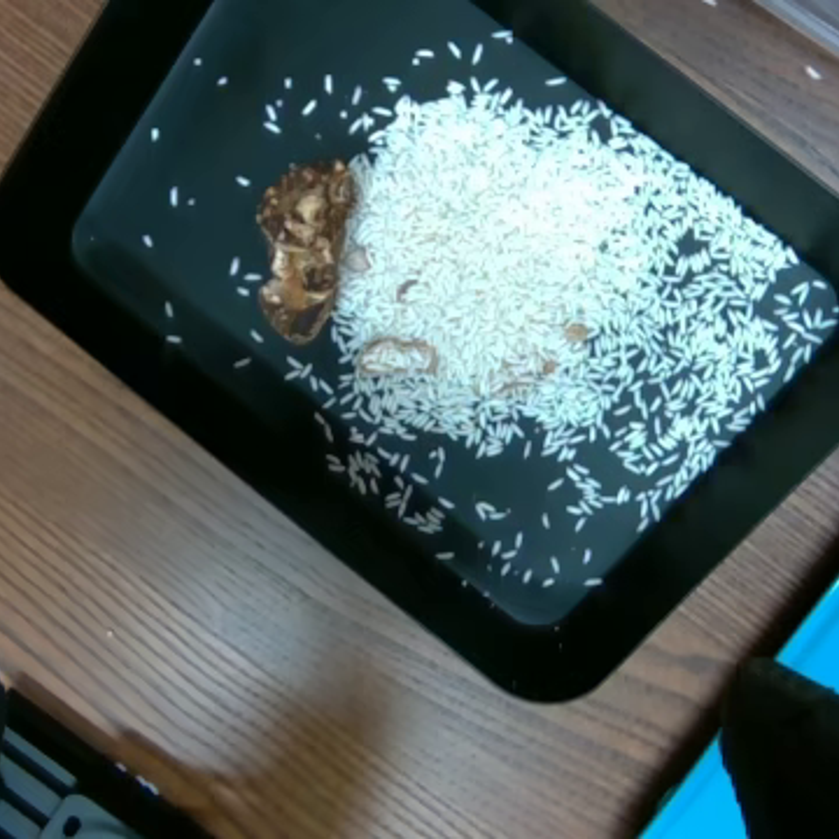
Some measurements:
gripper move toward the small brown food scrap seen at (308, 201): 2 centimetres left / 3 centimetres up / 19 centimetres forward.
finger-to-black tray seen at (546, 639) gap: 21 centimetres.
